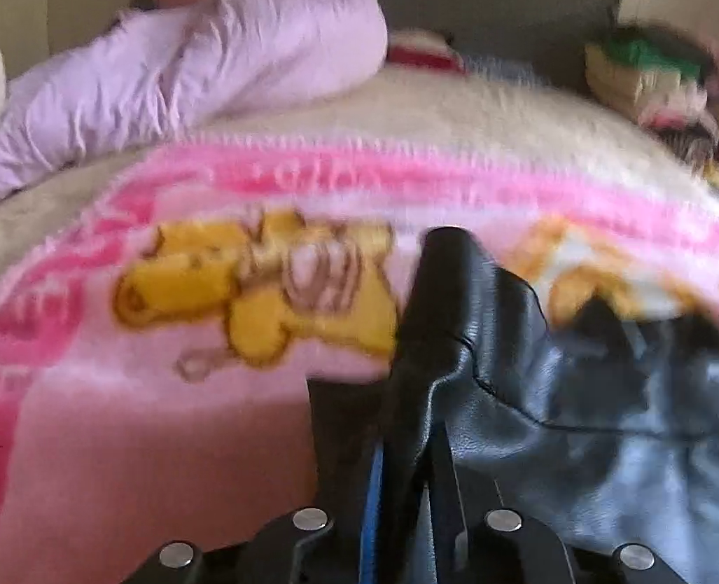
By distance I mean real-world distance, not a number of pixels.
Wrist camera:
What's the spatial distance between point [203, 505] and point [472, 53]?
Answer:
1.88 metres
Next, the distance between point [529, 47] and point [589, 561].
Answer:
1.97 metres
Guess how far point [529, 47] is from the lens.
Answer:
1.54 metres
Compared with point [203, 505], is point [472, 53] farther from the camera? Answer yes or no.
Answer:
Yes
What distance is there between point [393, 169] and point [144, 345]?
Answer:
0.34 metres
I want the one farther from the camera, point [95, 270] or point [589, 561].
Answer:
Point [95, 270]
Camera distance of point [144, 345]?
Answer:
0.24 metres
